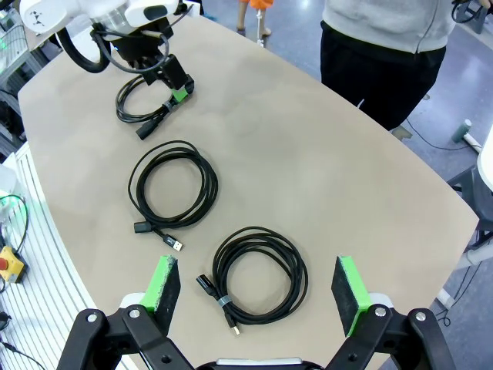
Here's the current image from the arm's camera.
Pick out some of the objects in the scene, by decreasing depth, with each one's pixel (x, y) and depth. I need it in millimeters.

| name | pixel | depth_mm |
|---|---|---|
| coiled black USB cable | [150, 121] | 513 |
| coiled black USB cable | [154, 223] | 436 |
| coiled black USB cable | [269, 242] | 400 |

